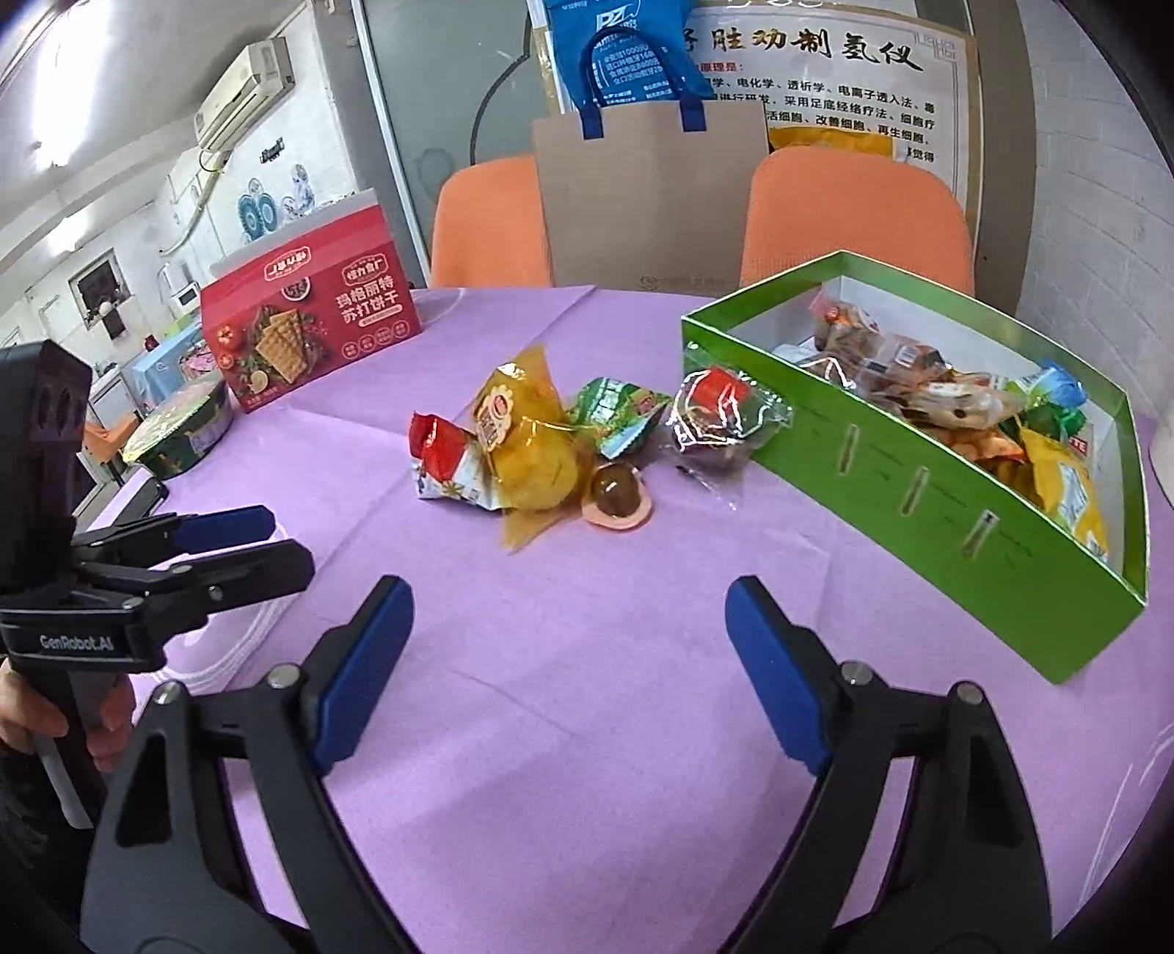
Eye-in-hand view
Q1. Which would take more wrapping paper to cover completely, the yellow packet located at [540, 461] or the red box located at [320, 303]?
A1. the red box

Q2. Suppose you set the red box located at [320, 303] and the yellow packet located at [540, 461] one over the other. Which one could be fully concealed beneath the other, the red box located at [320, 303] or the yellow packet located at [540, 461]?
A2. the yellow packet

